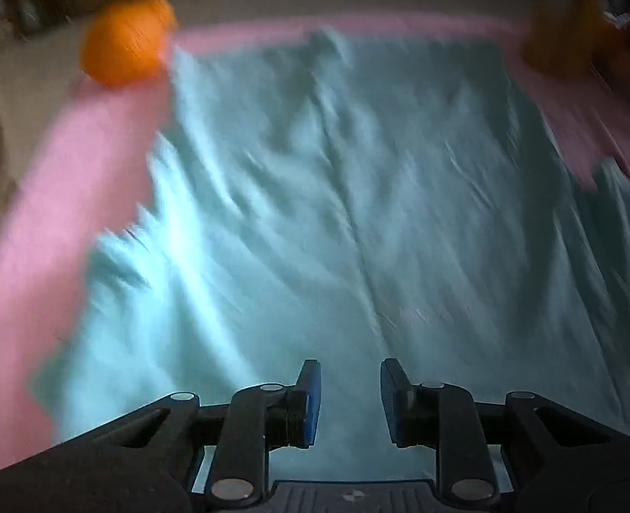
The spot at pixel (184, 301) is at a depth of 24.7 centimetres.
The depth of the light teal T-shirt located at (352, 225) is 27.9 centimetres.
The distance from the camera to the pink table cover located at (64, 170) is 34.1 centimetres.
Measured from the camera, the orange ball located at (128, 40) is 34.8 centimetres away.
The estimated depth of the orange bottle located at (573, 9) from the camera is 32.5 centimetres.
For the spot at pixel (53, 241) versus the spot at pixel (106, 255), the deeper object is the spot at pixel (53, 241).
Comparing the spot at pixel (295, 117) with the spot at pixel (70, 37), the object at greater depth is the spot at pixel (70, 37).
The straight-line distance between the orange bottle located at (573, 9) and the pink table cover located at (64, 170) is 55.2 centimetres.
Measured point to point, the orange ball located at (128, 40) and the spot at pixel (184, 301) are 29.0 centimetres apart.
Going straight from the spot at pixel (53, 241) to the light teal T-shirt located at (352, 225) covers 24.1 centimetres.
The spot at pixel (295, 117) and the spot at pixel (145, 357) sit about 23.9 centimetres from each other.
